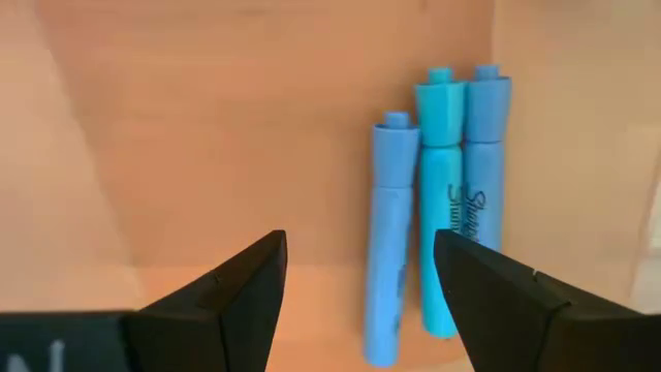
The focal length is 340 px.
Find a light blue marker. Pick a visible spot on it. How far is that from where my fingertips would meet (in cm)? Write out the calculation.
Where the fingertips would meet: pixel (364, 247), depth ~ 11.0 cm
Light blue marker: pixel (396, 134), depth ~ 12.6 cm
Forward = object depth - fingertip depth = 12.6 - 11.0 = 1.6 cm
Right of the fingertips ~ 1.4 cm
Down from the fingertips ~ -4.0 cm
Distance = sqrt(forward**2 + right**2 + down**2) = sqrt(1.6**2 + 1.4**2 + (-4.0)**2) = 4.5 cm
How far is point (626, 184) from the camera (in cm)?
16.2
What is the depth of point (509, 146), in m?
0.15
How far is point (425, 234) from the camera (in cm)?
14.5
